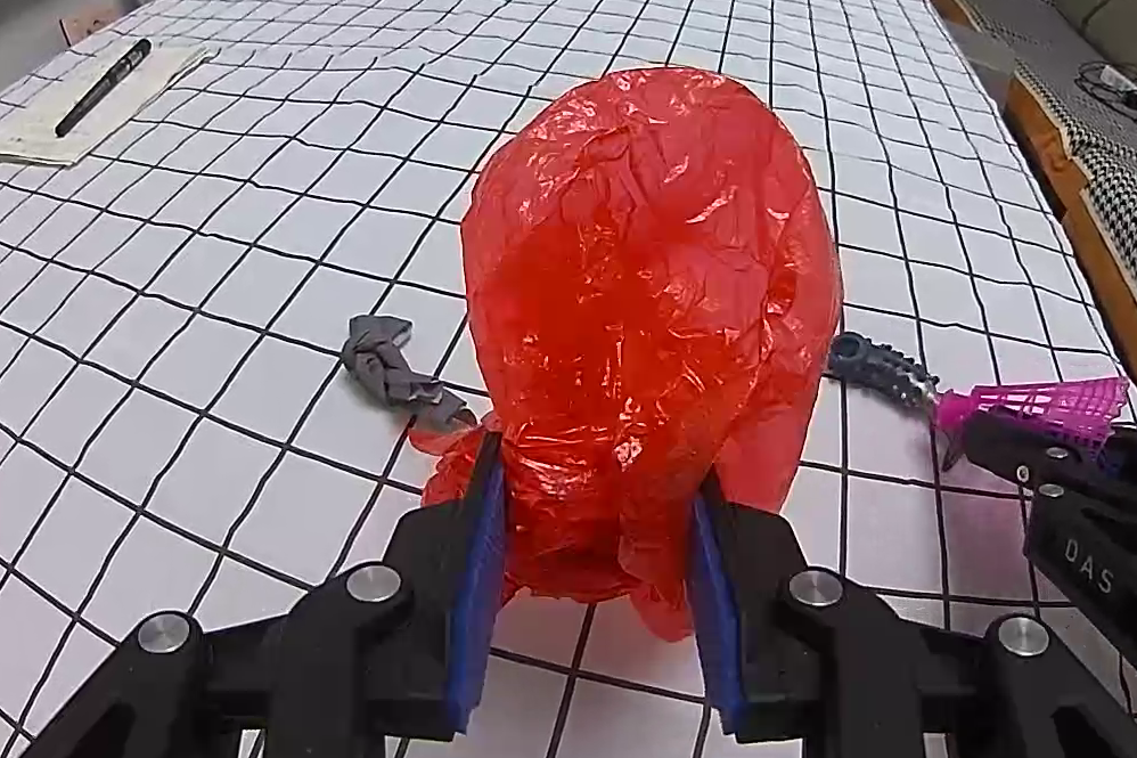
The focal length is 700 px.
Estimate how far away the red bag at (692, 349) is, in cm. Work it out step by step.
Actual size ~ 6.0 cm
Edges: (483, 377), (835, 331)
Size in pixels = sqrt((835 - 483)**2 + (377 - 331)**2) = 355 px
Distance = focal length * actual size / size in pixels = 700 * 6.0 / 355 = 11.8 cm
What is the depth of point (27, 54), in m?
1.065
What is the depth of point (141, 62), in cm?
46.9
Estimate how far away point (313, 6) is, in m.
0.571
